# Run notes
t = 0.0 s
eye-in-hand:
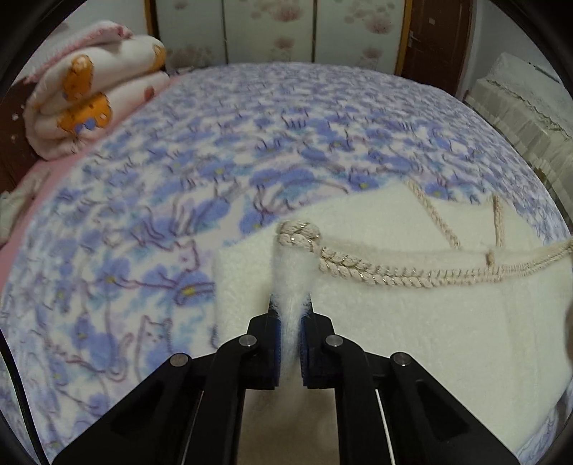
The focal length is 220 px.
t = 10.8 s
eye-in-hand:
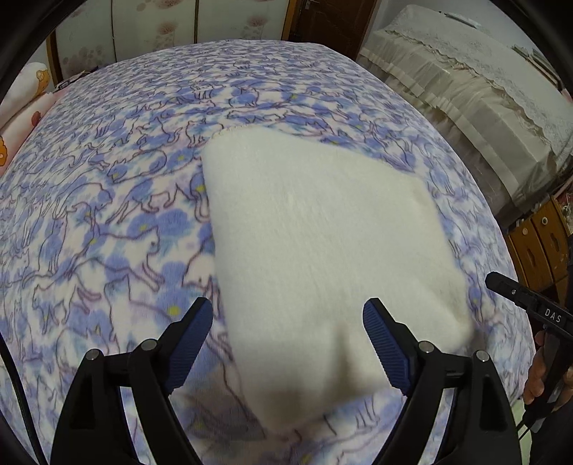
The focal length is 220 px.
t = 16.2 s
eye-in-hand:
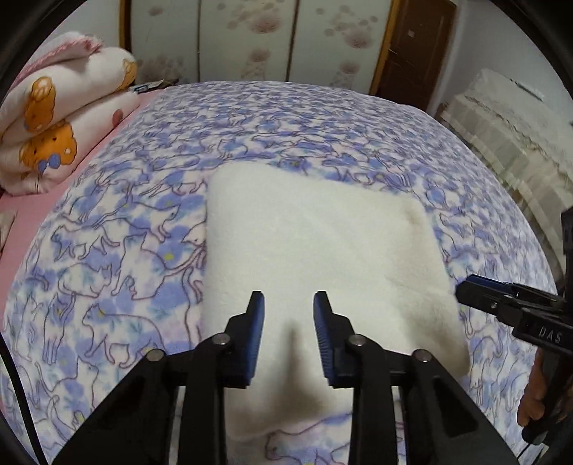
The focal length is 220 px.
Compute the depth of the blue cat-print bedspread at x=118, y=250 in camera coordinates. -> roughly 208mm
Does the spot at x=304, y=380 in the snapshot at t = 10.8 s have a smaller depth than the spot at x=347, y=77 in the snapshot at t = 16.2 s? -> yep
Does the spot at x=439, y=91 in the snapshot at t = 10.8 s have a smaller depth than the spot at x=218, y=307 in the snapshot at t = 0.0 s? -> nope
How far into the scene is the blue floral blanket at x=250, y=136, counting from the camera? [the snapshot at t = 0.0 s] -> roughly 351mm
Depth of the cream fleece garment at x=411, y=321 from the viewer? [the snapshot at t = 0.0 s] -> roughly 138mm
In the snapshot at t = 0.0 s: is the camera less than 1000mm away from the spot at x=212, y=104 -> yep
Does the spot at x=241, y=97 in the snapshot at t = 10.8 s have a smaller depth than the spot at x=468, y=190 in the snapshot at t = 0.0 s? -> nope
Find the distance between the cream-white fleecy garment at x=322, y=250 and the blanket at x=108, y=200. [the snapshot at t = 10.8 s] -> roughly 292mm
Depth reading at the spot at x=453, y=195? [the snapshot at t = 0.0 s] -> roughly 255mm
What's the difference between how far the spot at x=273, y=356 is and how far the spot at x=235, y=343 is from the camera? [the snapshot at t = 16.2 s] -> roughly 67mm
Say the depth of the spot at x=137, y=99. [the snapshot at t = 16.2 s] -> roughly 621mm
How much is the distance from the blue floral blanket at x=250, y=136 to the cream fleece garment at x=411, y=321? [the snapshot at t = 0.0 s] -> roughly 359mm
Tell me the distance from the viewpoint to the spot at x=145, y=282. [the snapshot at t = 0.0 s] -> roughly 191mm
